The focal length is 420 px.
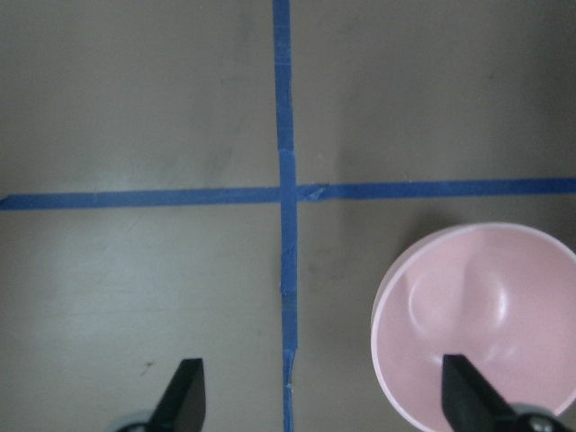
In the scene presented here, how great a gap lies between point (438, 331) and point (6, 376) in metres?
0.28

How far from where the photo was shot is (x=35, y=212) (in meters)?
0.26

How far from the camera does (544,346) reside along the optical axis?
24.4 cm

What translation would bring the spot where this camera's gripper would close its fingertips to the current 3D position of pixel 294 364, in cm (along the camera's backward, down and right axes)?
(-11.2, 3.8, -0.9)

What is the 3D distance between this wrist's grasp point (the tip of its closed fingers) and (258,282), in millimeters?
109

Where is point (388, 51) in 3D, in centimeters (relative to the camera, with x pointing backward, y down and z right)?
(-24.3, -9.6, 5.8)

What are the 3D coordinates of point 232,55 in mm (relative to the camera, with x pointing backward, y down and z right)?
(-243, -94, -33)

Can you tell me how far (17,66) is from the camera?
243 mm

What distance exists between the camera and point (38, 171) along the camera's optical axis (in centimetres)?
25.2

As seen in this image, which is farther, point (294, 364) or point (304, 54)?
point (294, 364)

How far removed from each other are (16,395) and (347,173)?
25.9 centimetres

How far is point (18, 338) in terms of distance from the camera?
0.877 feet

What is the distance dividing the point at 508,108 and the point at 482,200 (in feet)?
0.18

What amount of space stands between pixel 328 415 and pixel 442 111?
0.680ft

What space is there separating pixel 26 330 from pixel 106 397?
0.219ft

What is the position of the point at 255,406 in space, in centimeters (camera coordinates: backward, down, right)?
(-27.6, 12.5, -2.2)

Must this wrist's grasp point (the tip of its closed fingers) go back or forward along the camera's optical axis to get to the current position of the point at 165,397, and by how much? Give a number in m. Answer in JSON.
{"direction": "back", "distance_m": 0.040}

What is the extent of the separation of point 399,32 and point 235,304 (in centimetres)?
19.1

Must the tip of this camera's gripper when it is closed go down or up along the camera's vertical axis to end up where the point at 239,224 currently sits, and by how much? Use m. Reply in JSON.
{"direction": "up", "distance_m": 0.053}

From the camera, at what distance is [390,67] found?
24.4 centimetres

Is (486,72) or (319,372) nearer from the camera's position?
(486,72)

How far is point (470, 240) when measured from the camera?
0.25 meters

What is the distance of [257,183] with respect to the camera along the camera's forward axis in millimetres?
254

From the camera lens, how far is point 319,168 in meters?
0.25

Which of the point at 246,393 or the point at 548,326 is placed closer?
the point at 548,326
